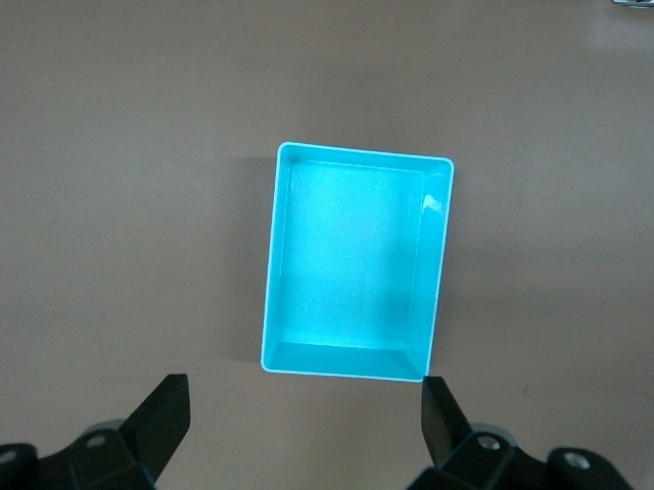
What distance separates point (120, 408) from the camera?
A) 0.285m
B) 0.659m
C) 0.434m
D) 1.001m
B) 0.659m
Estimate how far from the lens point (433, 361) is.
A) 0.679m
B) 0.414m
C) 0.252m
A) 0.679m
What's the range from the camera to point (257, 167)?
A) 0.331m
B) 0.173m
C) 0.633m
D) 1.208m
C) 0.633m
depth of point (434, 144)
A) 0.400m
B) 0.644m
B) 0.644m
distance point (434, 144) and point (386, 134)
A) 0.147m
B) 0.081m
B) 0.081m
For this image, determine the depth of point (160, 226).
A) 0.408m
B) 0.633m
B) 0.633m
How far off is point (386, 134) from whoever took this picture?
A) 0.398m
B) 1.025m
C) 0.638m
C) 0.638m
